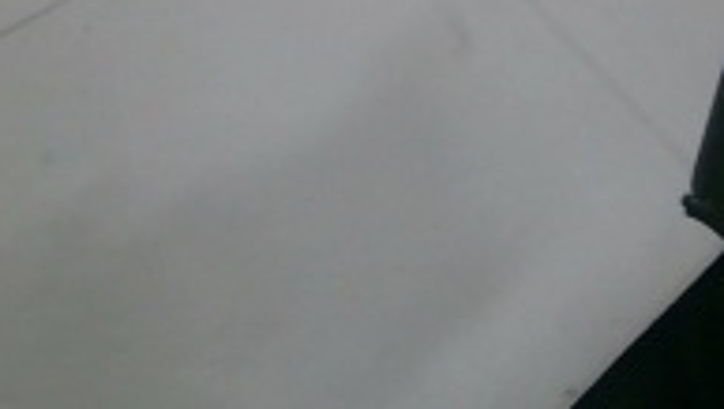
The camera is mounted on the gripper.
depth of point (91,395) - 0.116 metres.
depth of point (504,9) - 0.162 metres.
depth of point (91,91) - 0.131 metres.
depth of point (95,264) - 0.122 metres.
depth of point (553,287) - 0.145 metres.
